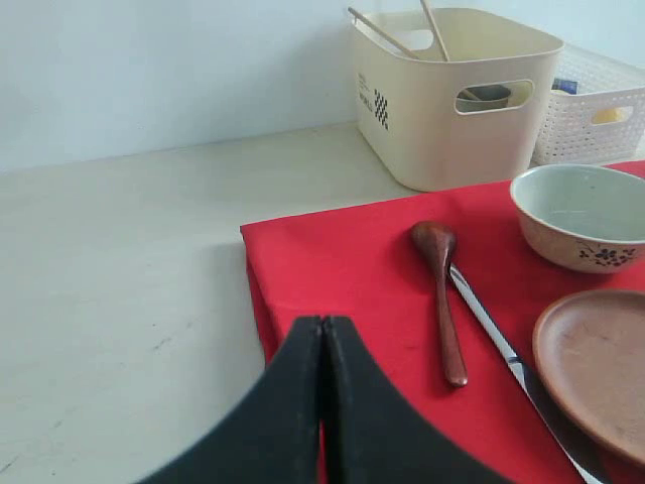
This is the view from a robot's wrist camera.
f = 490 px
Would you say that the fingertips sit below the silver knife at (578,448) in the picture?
No.
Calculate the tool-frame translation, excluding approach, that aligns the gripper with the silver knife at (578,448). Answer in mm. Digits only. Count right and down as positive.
[146, 151]
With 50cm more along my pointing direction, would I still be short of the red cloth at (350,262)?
No.
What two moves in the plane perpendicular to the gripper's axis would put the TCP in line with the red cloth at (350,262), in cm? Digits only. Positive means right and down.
[2.4, 11.3]
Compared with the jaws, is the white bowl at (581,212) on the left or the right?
right
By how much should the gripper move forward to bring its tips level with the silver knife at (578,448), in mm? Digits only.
121
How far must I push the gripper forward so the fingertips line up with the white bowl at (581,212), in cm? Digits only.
33.0
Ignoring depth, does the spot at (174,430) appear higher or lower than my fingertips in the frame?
Lower.
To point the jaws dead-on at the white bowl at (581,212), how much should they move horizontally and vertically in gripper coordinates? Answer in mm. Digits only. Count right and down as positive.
[236, 82]
